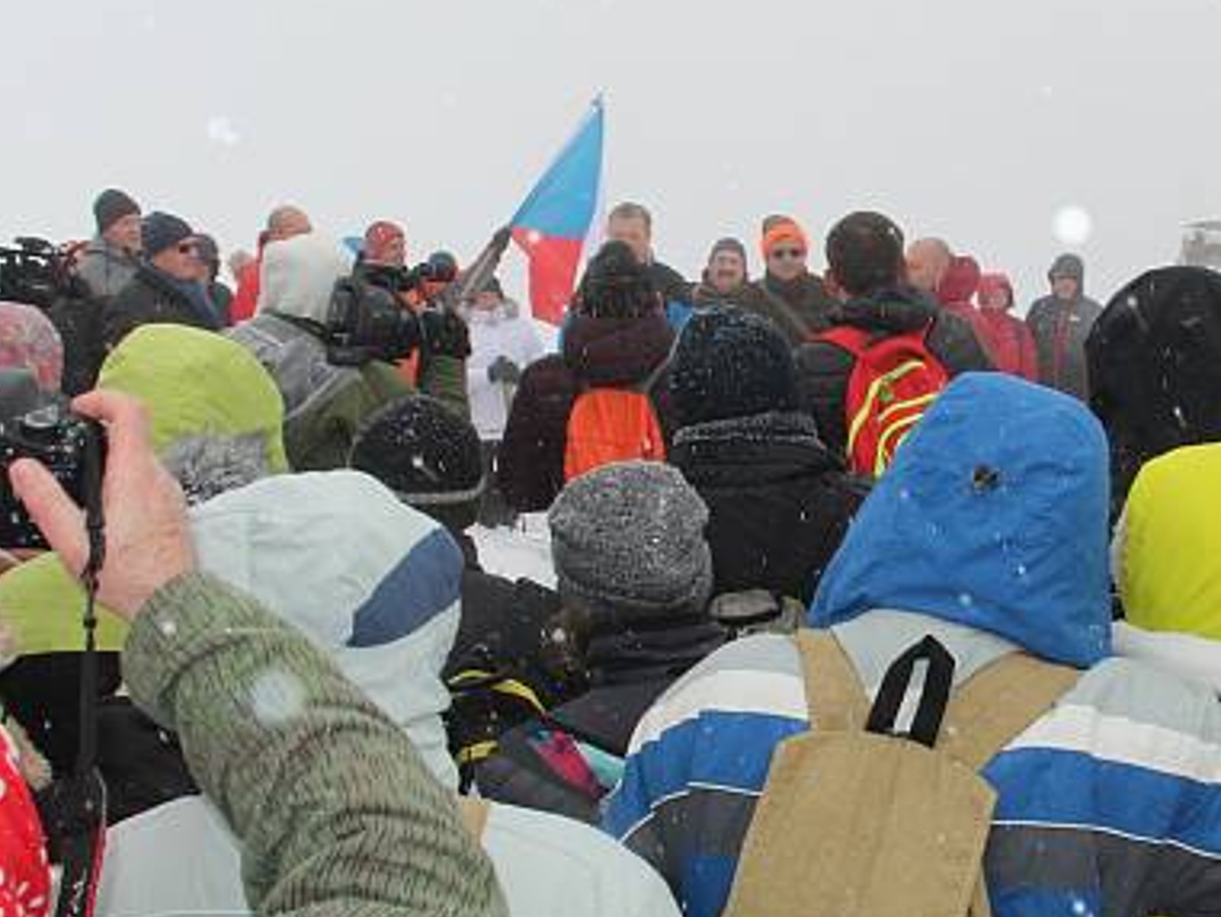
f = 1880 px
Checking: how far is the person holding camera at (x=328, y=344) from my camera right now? 3.16 meters
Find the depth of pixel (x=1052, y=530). 1.42 meters
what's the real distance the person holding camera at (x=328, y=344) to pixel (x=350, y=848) 2.38 meters
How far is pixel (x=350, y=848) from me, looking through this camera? 0.94 meters
